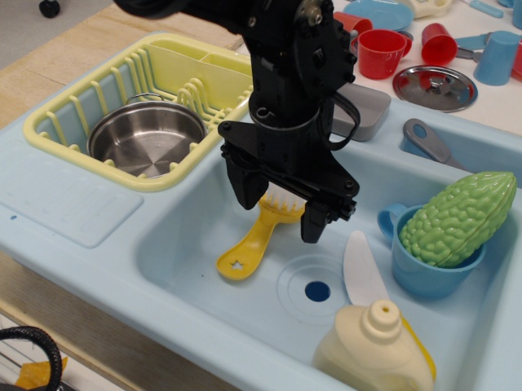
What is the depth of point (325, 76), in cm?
24.6
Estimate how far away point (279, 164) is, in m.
0.300
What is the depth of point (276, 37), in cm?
21.1
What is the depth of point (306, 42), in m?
0.219
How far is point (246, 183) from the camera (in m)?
0.342
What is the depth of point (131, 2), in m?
0.160
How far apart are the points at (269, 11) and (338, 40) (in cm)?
5.0
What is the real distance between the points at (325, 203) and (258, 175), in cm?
6.7
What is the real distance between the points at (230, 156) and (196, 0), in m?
0.159
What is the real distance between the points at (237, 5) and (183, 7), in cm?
2.7
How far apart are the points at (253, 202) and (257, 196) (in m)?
0.005
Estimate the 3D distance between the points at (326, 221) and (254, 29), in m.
0.148
